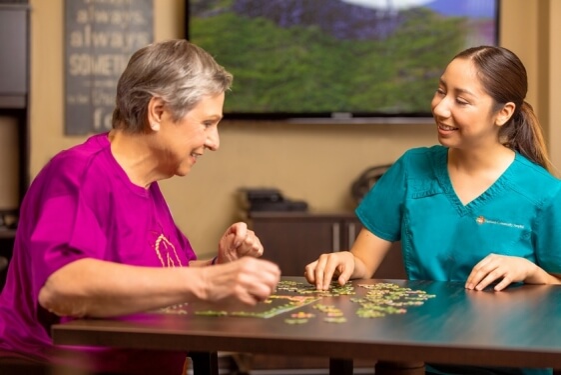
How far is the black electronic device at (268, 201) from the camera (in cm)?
521.9
